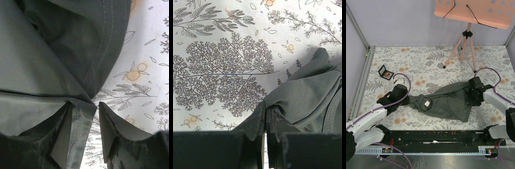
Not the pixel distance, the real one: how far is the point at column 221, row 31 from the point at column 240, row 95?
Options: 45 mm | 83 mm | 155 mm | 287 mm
83 mm

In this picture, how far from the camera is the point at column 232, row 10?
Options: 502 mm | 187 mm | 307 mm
187 mm

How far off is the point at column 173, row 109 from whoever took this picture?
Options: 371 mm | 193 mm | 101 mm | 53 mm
193 mm

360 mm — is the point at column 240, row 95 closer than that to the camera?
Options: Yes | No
Yes

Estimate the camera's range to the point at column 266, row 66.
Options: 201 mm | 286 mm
201 mm

